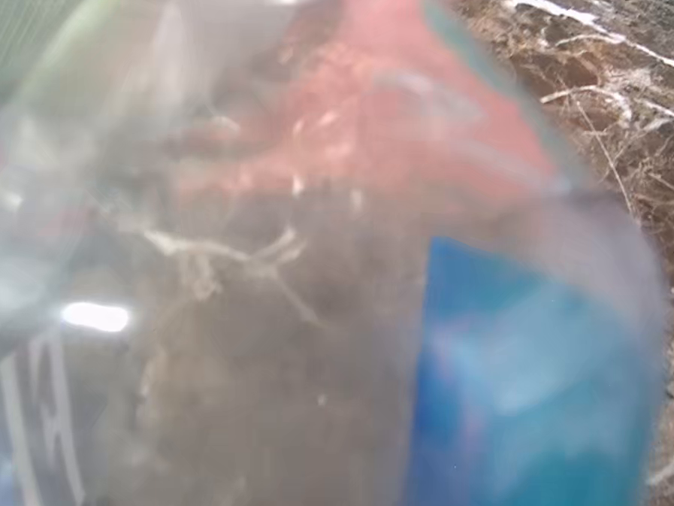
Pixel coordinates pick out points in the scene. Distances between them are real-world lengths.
the point at column 668, row 446 ↔ the point at column 517, row 20 distance: 238mm
the point at column 665, row 30 distance from the point at column 499, row 30: 120mm
the point at column 582, row 173 depth: 303mm
distance the point at column 504, row 94 to the point at column 654, row 139: 92mm
depth to the point at column 654, row 139: 329mm
